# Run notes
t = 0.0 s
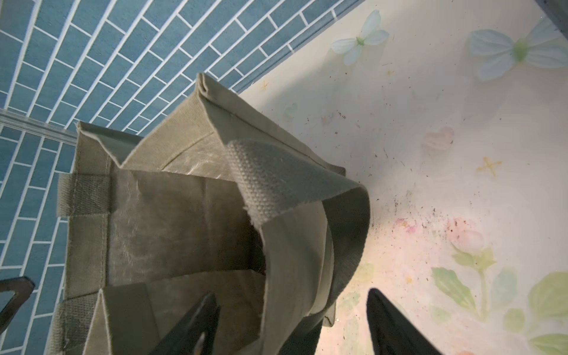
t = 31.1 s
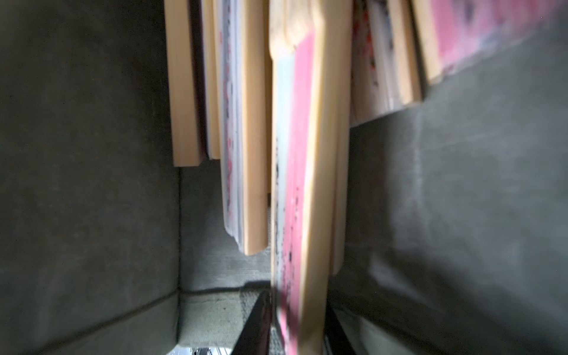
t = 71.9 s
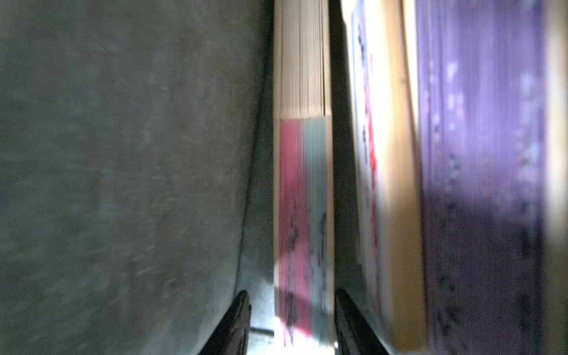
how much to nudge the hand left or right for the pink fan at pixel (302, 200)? right 0.7 cm
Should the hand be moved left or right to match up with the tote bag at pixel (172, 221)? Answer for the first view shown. left
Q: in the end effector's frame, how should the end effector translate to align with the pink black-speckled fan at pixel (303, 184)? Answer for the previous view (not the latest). right 0.5 cm; up 6.1 cm
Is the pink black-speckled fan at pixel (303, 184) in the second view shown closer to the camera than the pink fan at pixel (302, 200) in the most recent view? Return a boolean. true
